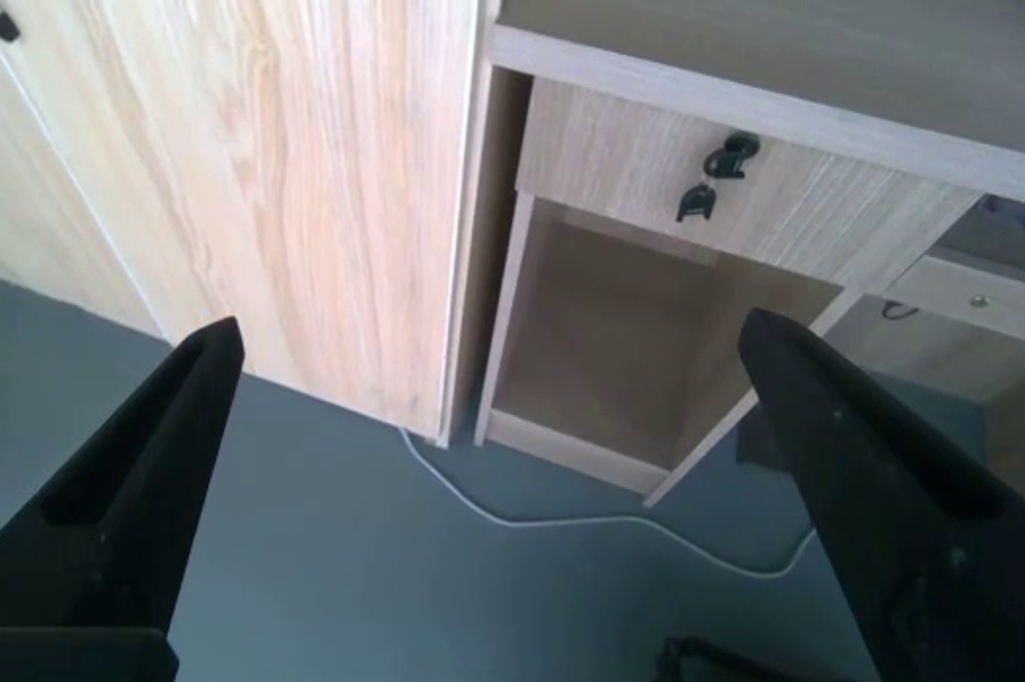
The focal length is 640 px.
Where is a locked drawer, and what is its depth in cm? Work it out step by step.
Location: (825, 215)
Endpoints: (525, 136), (930, 243)
Apparent size = √((930 - 525)² + (243 - 136)²) = 419 px
True size ≈ 27.7 cm
Distance = focal length · true size / apparent size = 640 · 27.7 / 419 = 42.3 cm
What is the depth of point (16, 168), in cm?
71.4
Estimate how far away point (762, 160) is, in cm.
40.9
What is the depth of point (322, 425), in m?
1.006
